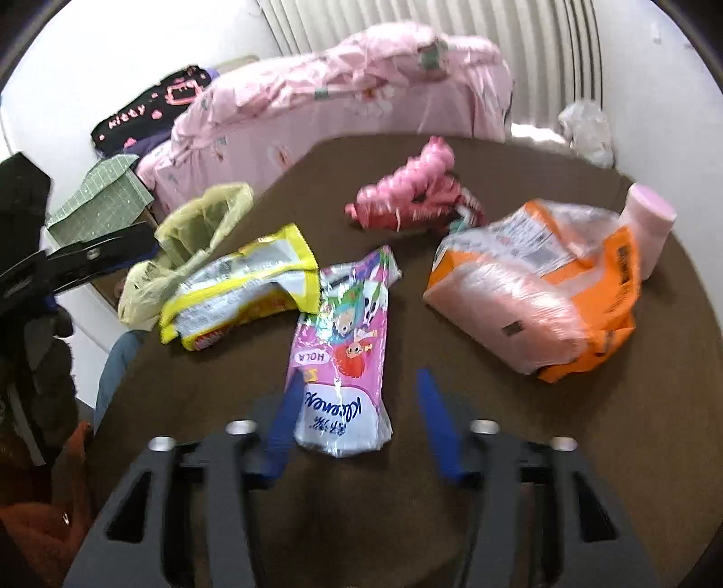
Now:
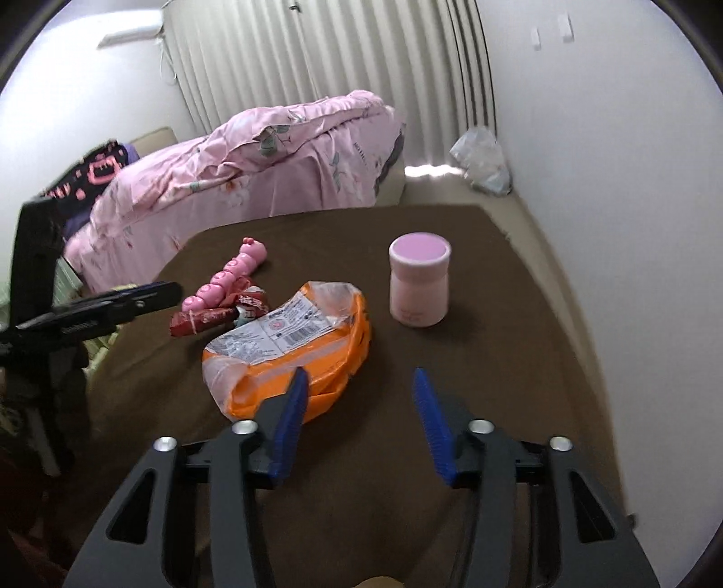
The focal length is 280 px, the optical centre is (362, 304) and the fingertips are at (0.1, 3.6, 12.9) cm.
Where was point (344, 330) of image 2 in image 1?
[586, 263]
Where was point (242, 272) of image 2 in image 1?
[434, 174]
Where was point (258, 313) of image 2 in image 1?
[479, 221]
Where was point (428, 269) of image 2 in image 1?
[664, 224]
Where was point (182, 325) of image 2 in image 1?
[385, 216]
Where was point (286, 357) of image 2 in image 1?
[547, 279]
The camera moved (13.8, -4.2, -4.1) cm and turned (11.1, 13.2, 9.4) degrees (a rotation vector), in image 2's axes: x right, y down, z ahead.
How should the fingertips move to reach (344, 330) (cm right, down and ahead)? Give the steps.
Match in image 1: (586, 263)
Lens distortion: too large to triangulate
Estimated depth ≈ 23.1 cm
Right of the camera = (x − centre x) × depth ÷ focal length = (344 − 362) × 23.1 ÷ 280 = -1.5 cm
Down from the camera = (y − centre y) × depth ÷ focal length = (330 − 304) × 23.1 ÷ 280 = 2.1 cm
From the fingertips = (right, down, depth) − fingertips = (-1.5, 2.1, 23.1) − (0.1, 3.6, 12.9) = (-1.6, -1.5, 10.2) cm
If I closed now, would that point be between the fingertips? no
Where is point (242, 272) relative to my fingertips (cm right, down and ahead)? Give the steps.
Match in image 1: (434, 174)
Lens distortion: too large to triangulate
Estimated depth ≈ 32.0 cm
Right of the camera ≈ -14.7 cm
Down from the camera ≈ -3.9 cm
From the fingertips = (right, down, depth) − fingertips = (-14.7, -3.9, 32.0) − (0.1, 3.6, 12.9) = (-14.8, -7.5, 19.1) cm
If I closed now, would that point be between the fingertips? no
